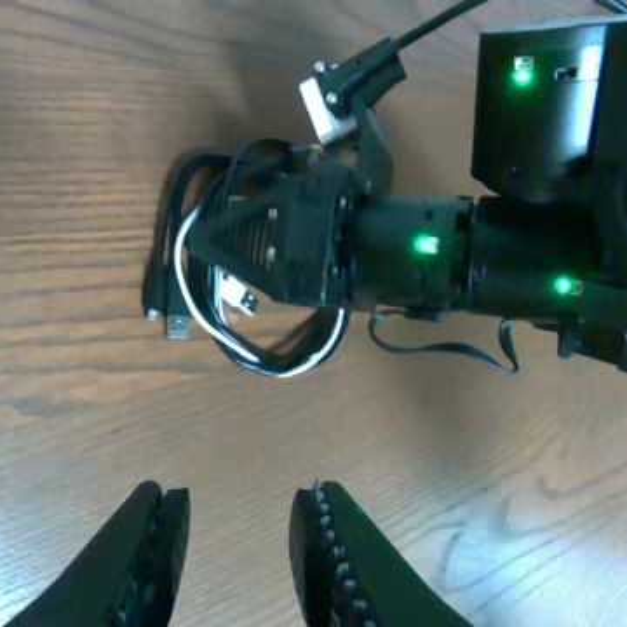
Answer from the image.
What lateral correction lines the TCP up with the small metal plug seen at (180, 326)? Give it in cm.
3.5 left
How much more forward travel do the fingers need to be level with the small metal plug seen at (180, 326)? Give it in cm. Digits only.
22.5
